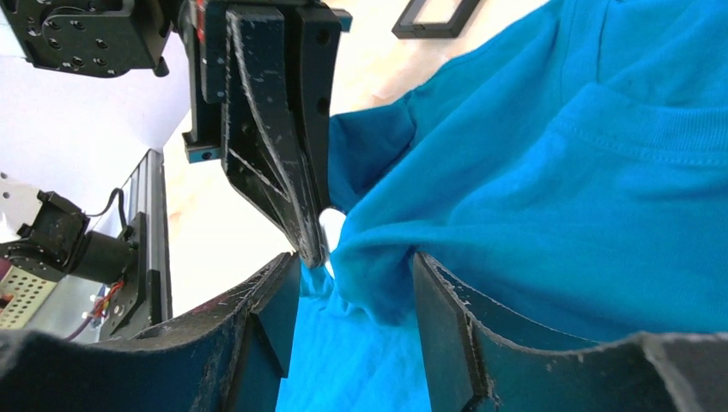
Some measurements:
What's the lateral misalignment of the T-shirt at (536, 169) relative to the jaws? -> It comes to 76mm right.
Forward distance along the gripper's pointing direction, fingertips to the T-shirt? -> 31mm more.
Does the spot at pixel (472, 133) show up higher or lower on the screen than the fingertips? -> In the 2D image, the spot at pixel (472, 133) appears higher than the fingertips.
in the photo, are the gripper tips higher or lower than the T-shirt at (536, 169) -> The gripper tips are lower in the photo.
